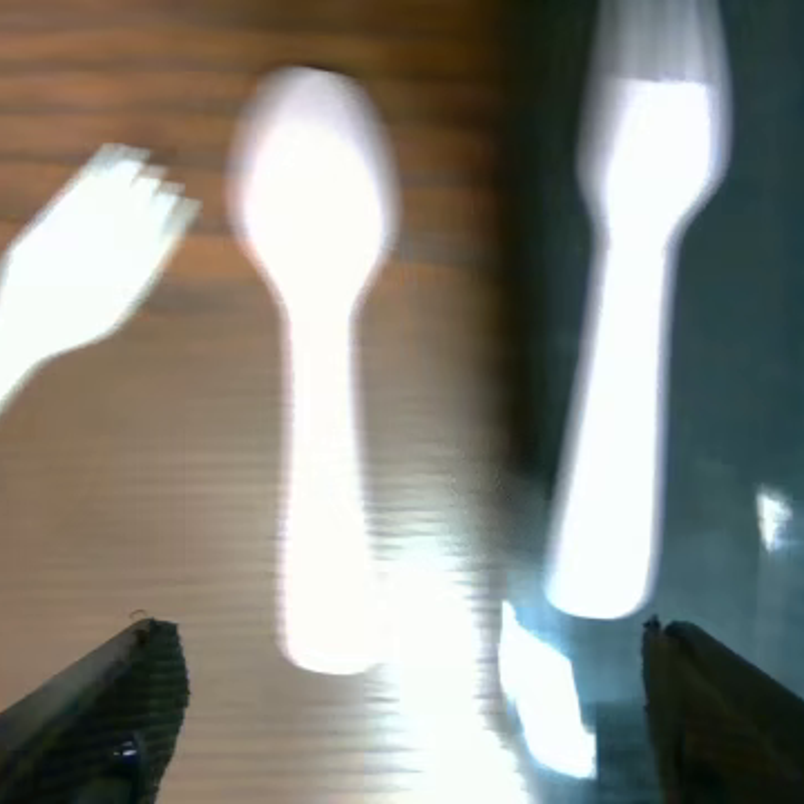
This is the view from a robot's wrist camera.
Robot: what's my move to the spoon @ (313, 186) in my own frame, on all axes? I need it in cm.
Answer:
Left: 2.1 centimeters, then up: 4.2 centimeters, then forward: 10.9 centimeters.
